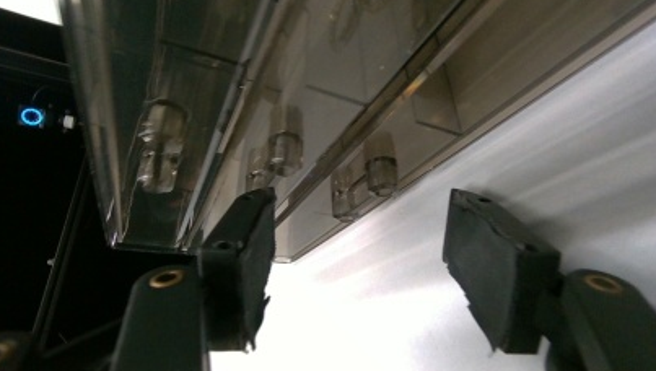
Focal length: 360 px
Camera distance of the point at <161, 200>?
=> 140 mm
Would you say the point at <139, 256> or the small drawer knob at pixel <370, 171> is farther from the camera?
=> the point at <139, 256>
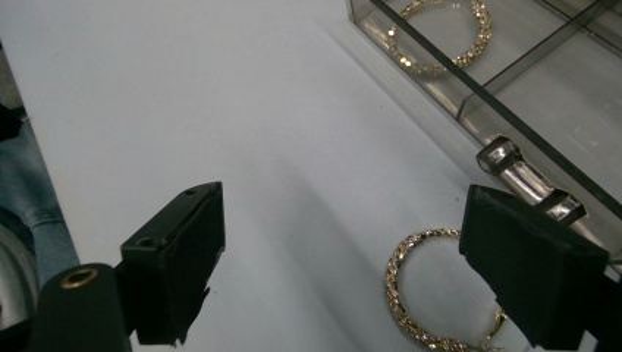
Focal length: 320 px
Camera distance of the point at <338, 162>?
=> 141 mm
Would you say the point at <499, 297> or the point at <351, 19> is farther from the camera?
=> the point at <351, 19>
